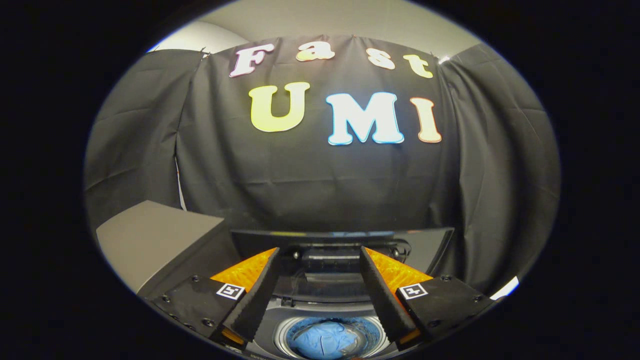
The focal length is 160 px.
camera to the washing machine lid at column 342, row 239 distance pls Around 20.3 centimetres.
The washing machine lid at column 342, row 239 from the spot at pixel column 296, row 119, distance? ~70.3 centimetres
Need depth of the black cloth wall at column 320, row 180 from the camera. That's 76.0 centimetres.
